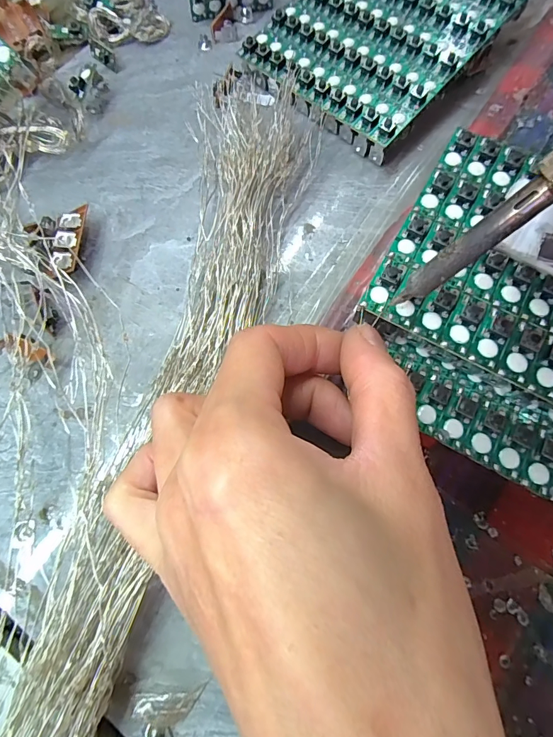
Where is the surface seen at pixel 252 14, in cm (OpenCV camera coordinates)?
(-1.4, -20.1, 21.7)

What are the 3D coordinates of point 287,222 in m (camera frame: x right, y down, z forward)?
(0.004, -0.068, 0.185)

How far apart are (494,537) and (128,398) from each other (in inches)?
5.54

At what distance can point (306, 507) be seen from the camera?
0.263ft

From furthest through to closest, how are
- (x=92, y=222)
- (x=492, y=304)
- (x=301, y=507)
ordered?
(x=92, y=222), (x=492, y=304), (x=301, y=507)

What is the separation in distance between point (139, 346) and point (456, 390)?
122 millimetres

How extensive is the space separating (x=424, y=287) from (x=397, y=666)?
0.094 meters

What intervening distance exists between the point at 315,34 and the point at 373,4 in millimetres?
33

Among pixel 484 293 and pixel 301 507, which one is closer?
pixel 301 507

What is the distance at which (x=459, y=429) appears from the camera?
145 millimetres

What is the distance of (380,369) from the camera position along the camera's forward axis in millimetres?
115

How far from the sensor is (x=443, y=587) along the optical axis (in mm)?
85

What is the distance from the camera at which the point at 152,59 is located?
0.693 ft

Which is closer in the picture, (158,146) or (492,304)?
(492,304)

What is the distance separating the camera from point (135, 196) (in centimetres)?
18.8

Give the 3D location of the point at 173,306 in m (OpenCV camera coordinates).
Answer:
(-0.045, -0.028, 0.174)

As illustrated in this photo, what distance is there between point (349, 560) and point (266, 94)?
0.220 meters

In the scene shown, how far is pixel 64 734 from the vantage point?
0.118m

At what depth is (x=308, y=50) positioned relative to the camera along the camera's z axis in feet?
0.632

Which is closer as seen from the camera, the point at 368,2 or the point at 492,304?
the point at 492,304

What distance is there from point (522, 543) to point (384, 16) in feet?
0.775

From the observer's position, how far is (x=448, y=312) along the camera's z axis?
0.461 feet

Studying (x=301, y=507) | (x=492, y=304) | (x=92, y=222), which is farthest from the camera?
(x=92, y=222)
